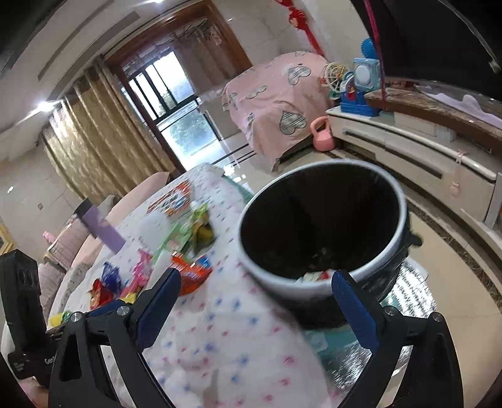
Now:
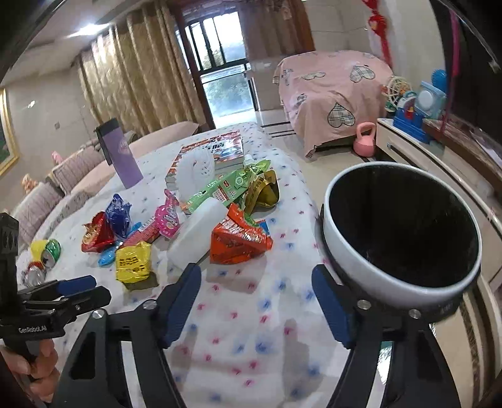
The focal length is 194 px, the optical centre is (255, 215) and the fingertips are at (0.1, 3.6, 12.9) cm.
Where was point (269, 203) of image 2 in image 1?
[208, 240]
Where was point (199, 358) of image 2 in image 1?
[174, 363]
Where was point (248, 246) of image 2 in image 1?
[188, 280]
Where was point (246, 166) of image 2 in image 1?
[193, 212]
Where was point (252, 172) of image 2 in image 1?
[193, 218]
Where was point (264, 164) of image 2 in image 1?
[204, 207]
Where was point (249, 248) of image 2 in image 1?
[190, 281]
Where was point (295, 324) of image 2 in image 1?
[229, 327]
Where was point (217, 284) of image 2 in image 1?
[181, 310]
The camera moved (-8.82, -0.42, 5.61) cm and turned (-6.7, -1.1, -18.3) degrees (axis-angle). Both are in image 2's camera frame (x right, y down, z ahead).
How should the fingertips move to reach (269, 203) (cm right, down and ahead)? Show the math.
Match in image 1: (208, 240)
Lens distortion: small
Without the rotation = (208, 240) rotated by (6.7, 1.1, 18.3) degrees = (210, 202)
Shift in x = 210 - 269 = -59 px
Pixels from centre = 210 - 255 = -45 px
Depth = (focal length × move right - pixels from centre × move ahead) / shift = (194 × (-8.82) - (-45) × 5.61) / (-59) = (-1711.08 - (-252.45)) / (-59) = -1458.63 / (-59) = 24.7 cm
Right of the camera = (x - centre x) × depth / focal length = (269 - 255) × 24.7 / 194 = 1.8 cm
Down from the camera = (y - centre y) × depth / focal length = (203 - 215) × 24.7 / 194 = -1.5 cm
From the fingertips = (right, down, depth) - fingertips = (1.8, -1.5, 24.7) - (0.1, 3.6, 12.9) = (1.7, -5.1, 11.8) cm
Between the fingers? no
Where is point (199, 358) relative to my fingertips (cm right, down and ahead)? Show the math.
Match in image 1: (174, 363)
Lens distortion: too large to triangulate
Depth ≈ 12.3 cm
Right of the camera ≈ -4.6 cm
Down from the camera ≈ 11.9 cm
From the fingertips = (right, down, depth) - fingertips = (-4.6, 11.9, 12.3) - (0.1, 3.6, 12.9) = (-4.7, 8.3, -0.6) cm
Between the fingers? no
